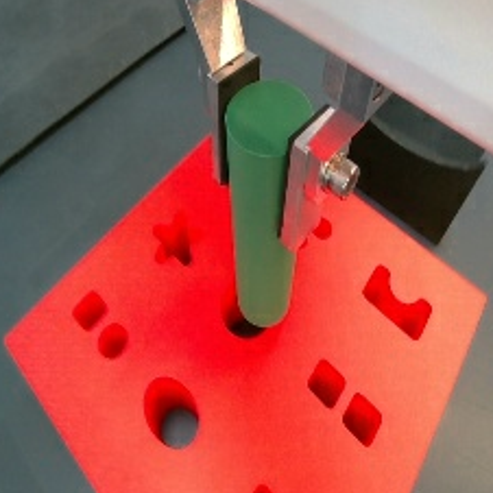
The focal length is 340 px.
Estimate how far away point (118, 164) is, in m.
0.349
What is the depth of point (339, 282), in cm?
23.4
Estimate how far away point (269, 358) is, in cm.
21.1
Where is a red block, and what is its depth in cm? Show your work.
Pixel: (328, 417)
Endpoints: (50, 290), (428, 443)
Span in the image = √((428 - 50)² + (443 - 290)²) = 408 px
True span ≈ 24.7 cm
Depth = focal length × true span / span in the image = 340 × 24.7 / 408 = 20.6 cm
